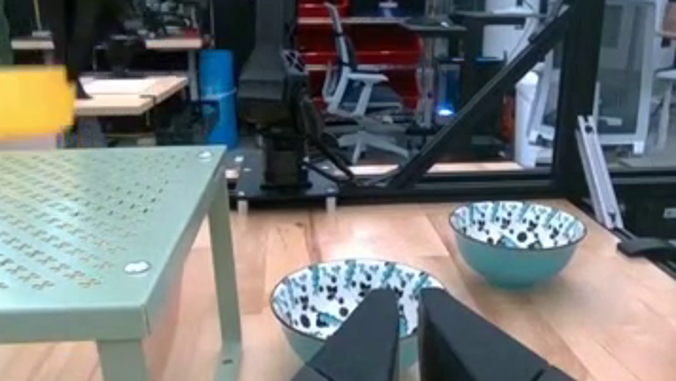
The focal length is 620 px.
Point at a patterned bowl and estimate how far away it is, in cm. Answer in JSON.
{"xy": [536, 234], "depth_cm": 58.9}
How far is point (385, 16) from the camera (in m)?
4.40
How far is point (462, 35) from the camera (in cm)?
353.0
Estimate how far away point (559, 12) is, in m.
0.75
